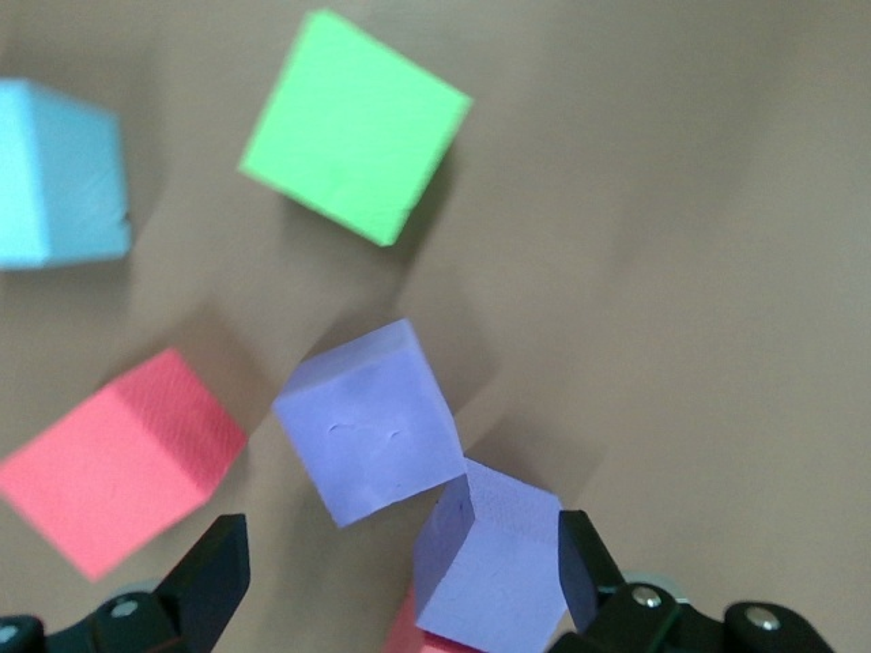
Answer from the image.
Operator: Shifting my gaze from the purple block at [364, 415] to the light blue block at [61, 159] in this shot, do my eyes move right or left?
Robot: Left
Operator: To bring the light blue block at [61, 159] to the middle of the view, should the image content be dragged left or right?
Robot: Right
